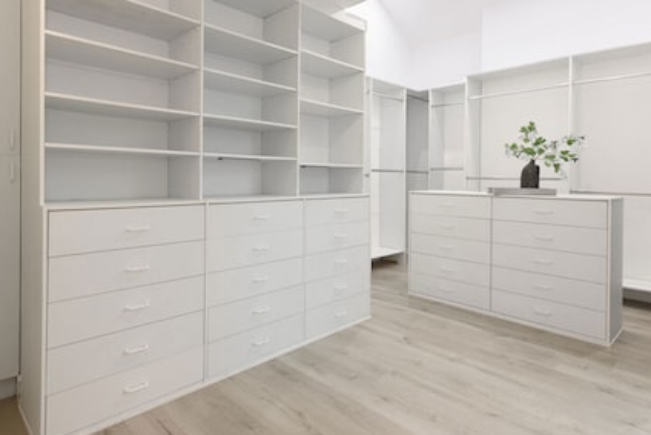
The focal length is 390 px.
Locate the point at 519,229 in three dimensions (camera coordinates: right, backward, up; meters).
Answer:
(1.42, -3.12, -0.07)

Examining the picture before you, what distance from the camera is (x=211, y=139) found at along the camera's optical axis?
2.52 m

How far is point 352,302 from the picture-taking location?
3.05m

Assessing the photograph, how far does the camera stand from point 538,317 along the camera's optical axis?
3092 mm

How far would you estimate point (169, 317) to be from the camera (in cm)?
192

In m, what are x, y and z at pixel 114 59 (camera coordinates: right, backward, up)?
(-1.07, -1.82, 0.80)

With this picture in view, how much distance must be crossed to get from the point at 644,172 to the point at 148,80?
4.14 metres

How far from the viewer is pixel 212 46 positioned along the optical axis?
235 centimetres

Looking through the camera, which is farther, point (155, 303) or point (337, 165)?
point (337, 165)

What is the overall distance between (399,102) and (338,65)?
84.6 inches

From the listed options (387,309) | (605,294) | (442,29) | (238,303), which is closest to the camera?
(238,303)

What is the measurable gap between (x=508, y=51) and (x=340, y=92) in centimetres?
242

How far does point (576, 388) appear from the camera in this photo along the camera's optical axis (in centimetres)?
229

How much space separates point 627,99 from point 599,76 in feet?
1.04

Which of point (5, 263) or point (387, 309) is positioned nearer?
point (5, 263)

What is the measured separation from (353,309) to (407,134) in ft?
9.96

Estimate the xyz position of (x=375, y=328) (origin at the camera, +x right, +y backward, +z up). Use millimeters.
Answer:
(339, -3019, -791)

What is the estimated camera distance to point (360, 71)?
306 cm

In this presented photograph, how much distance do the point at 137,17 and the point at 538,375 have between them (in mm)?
2912

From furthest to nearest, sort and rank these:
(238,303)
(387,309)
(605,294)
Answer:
(387,309)
(605,294)
(238,303)

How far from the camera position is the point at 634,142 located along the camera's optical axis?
3.74 metres

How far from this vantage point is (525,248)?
310cm
